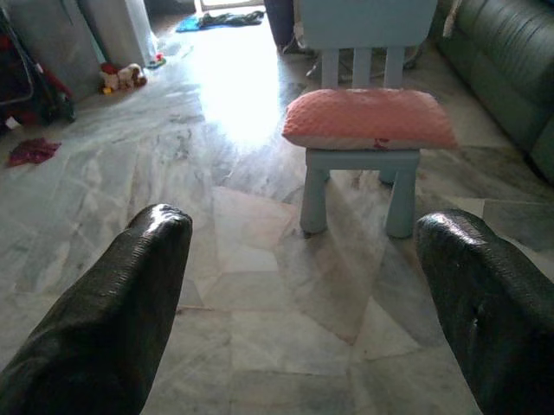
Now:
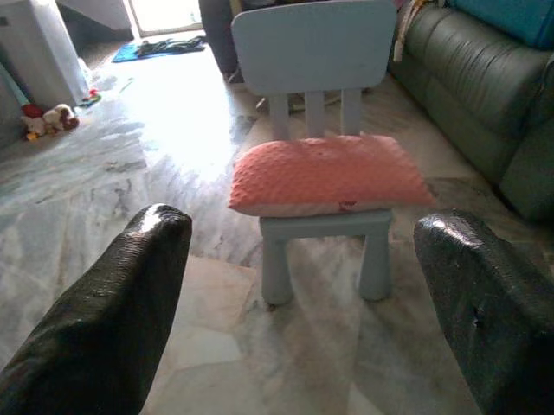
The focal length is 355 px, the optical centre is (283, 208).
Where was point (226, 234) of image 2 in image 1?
[272, 177]
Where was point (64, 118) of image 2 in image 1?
[135, 76]
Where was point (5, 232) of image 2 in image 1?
[88, 163]
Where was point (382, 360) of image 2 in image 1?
[399, 283]
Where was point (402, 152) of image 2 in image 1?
[437, 104]
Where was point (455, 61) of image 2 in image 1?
[501, 33]
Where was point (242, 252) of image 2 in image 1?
[285, 192]
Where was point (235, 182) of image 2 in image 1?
[289, 118]
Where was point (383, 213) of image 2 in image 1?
[413, 153]
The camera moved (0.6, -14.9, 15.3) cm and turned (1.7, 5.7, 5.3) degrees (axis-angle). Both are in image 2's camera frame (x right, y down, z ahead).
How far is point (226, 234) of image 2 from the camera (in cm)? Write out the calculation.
Match in image 1: (272, 177)
Lens distortion: small
Without the rotation = (272, 177) rotated by (-1.7, -5.7, -5.3) degrees = (234, 190)
Shift in y = 190 - 234 = -44 px
Pixels from centre = 190 - 208 = -18 px
Depth = (focal length * move down - pixels from centre * move ahead) / shift = (355 * (-14.9) - (-18) * 15.3) / (-44) = (-5289.5 - (-275.4)) / (-44) = -5014.1 / (-44) = 114.0 cm
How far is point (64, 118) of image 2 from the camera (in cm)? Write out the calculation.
Match in image 1: (135, 76)
Lens distortion: small
Without the rotation = (135, 76) rotated by (-1.7, -5.7, -5.3) degrees = (82, 98)
Shift in y = 98 - 118 = -20 px
Pixels from centre = 98 - 208 = -110 px
Depth = (focal length * move down - pixels from centre * move ahead) / shift = (355 * (-14.9) - (-110) * 15.3) / (-20) = (-5289.5 - (-1683)) / (-20) = -3606.5 / (-20) = 180.3 cm
